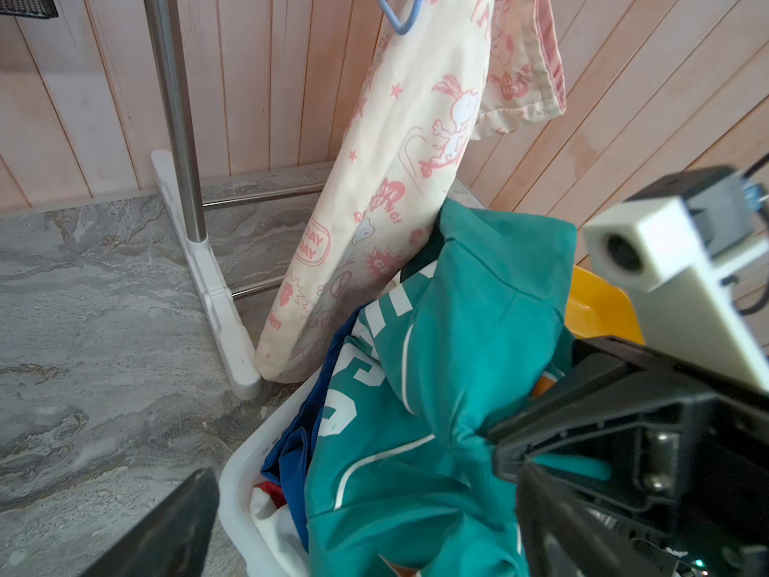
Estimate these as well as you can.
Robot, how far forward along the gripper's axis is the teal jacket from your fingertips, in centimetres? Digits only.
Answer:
6.7
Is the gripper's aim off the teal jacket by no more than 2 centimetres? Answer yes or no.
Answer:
No
